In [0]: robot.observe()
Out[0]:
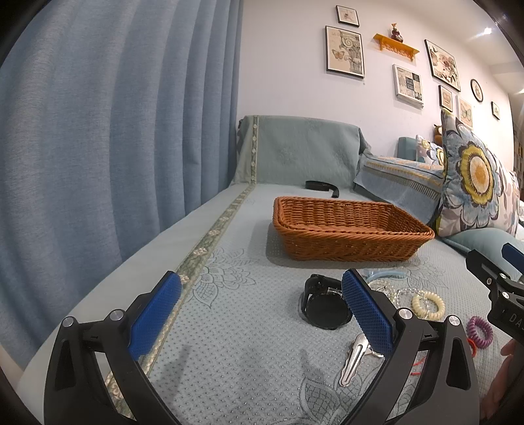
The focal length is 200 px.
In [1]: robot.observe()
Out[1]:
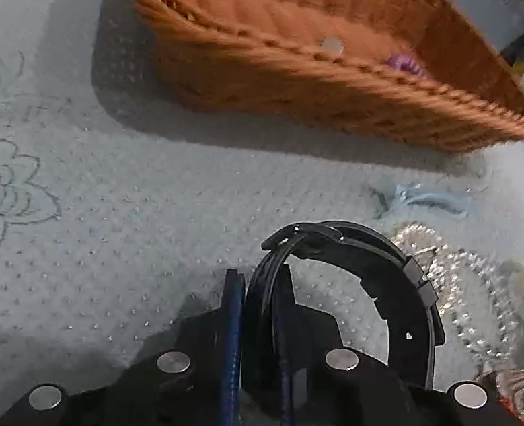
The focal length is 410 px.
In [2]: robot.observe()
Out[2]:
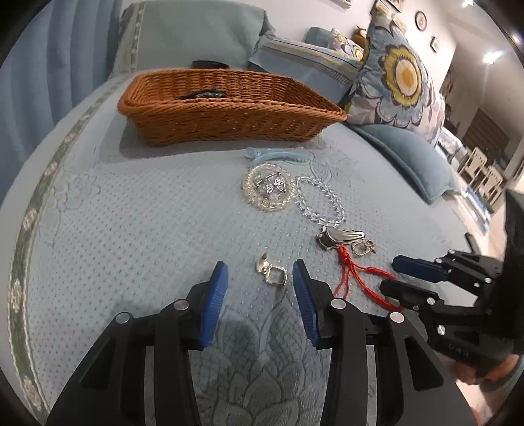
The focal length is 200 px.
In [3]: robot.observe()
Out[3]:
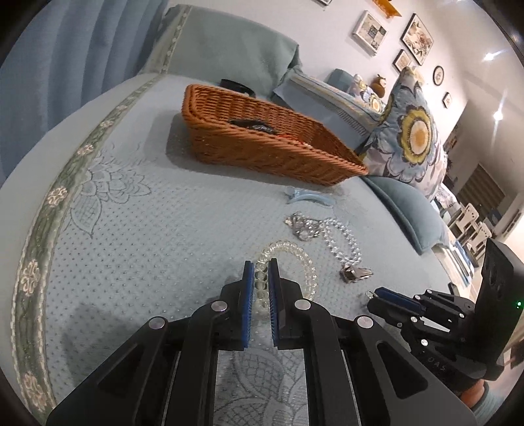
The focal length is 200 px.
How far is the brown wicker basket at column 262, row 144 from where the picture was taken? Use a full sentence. Seen from the camera, the brown wicker basket at column 262, row 144 lies at a depth of 0.203 meters.
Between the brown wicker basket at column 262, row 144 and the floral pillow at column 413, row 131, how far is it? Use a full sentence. Measured point to point, the floral pillow at column 413, row 131 and the brown wicker basket at column 262, row 144 are 0.510 meters apart.
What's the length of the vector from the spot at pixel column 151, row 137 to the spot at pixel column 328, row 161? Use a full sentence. The distance separating the spot at pixel column 151, row 137 and the spot at pixel column 328, row 161 is roughly 0.240 meters.
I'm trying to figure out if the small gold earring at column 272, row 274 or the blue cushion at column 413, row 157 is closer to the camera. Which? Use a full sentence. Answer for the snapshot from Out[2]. The small gold earring at column 272, row 274 and the blue cushion at column 413, row 157 differ in depth, and the closer of them is the small gold earring.
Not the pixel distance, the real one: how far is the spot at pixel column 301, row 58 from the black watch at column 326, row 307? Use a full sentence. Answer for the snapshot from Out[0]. Measured point to point, the spot at pixel column 301, row 58 and the black watch at column 326, row 307 are 1.598 meters apart.
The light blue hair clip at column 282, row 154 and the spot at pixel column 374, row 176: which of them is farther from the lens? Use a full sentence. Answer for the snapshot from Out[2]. Of the light blue hair clip at column 282, row 154 and the spot at pixel column 374, row 176, the one farther from the camera is the spot at pixel column 374, row 176.
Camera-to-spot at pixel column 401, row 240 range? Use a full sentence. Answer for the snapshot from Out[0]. The spot at pixel column 401, row 240 lies at roughly 0.253 meters from the camera.
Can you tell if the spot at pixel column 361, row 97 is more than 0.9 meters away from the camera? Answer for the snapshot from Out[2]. No.
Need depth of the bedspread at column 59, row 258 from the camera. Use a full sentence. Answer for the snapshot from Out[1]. The estimated depth of the bedspread at column 59, row 258 from the camera is 0.134 meters.
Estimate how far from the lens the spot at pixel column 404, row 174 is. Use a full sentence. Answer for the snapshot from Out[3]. The spot at pixel column 404, row 174 lies at roughly 0.499 meters from the camera.
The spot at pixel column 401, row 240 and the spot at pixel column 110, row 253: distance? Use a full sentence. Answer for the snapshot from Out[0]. A string stretched from the spot at pixel column 401, row 240 to the spot at pixel column 110, row 253 would measure 0.545 meters.
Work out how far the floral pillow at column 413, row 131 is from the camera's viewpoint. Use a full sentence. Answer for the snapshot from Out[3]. The floral pillow at column 413, row 131 lies at roughly 0.417 meters from the camera.
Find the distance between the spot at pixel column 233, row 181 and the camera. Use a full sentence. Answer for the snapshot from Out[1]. The z-distance from the camera to the spot at pixel column 233, row 181 is 0.186 meters.
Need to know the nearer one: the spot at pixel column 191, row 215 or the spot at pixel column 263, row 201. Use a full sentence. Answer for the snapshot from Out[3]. Of the spot at pixel column 191, row 215 and the spot at pixel column 263, row 201, the shallower in depth is the spot at pixel column 191, row 215.
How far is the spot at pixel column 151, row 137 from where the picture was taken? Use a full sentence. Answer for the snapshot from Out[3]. The image puts the spot at pixel column 151, row 137 at a depth of 0.232 meters.
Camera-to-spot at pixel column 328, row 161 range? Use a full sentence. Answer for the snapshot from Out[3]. Along the camera's viewing axis, the spot at pixel column 328, row 161 is 0.243 meters out.
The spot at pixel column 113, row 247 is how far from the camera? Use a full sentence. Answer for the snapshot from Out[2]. From where the picture was taken, the spot at pixel column 113, row 247 is about 0.116 meters away.
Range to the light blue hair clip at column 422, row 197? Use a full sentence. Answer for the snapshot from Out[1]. Looking through the camera, the light blue hair clip at column 422, row 197 is about 0.232 meters away.
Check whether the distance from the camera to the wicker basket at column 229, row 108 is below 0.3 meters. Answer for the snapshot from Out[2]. Yes.
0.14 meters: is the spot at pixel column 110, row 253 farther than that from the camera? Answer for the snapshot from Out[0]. Yes.
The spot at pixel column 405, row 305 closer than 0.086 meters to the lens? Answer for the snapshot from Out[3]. No.
